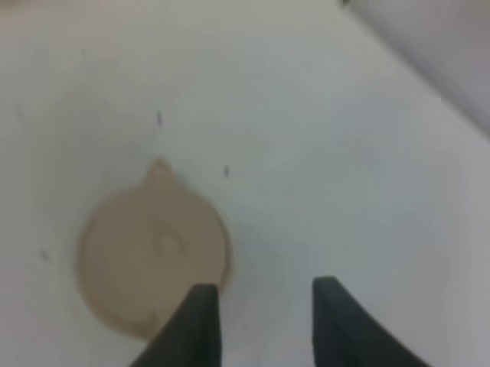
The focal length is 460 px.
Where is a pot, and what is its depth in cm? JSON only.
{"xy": [152, 248], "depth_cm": 33.5}
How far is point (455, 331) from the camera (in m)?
0.38
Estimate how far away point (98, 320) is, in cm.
31.3
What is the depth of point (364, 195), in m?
0.40
